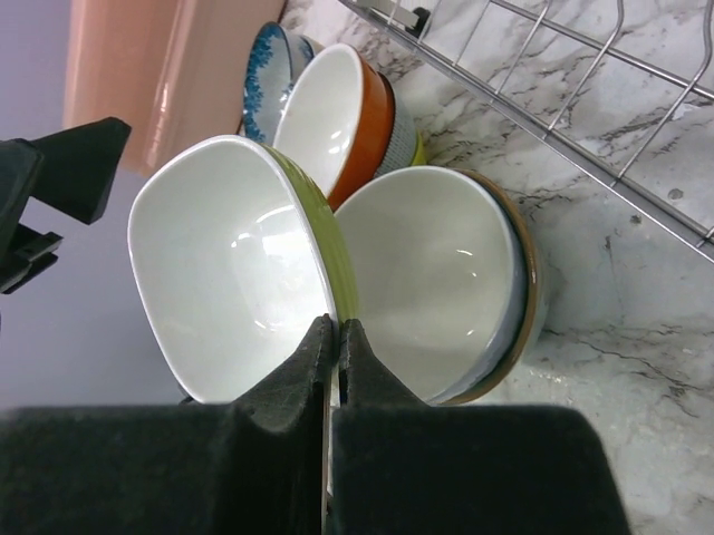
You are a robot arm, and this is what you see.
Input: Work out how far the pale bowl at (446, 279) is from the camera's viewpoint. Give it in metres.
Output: 0.233 metres.
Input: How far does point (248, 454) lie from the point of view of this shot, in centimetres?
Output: 4.3 centimetres.
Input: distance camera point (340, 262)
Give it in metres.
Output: 0.156 metres.
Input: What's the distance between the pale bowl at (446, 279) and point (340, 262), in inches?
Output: 3.7 inches.
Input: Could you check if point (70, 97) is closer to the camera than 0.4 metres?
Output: No.
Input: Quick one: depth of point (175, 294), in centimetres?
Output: 19.8 centimetres.
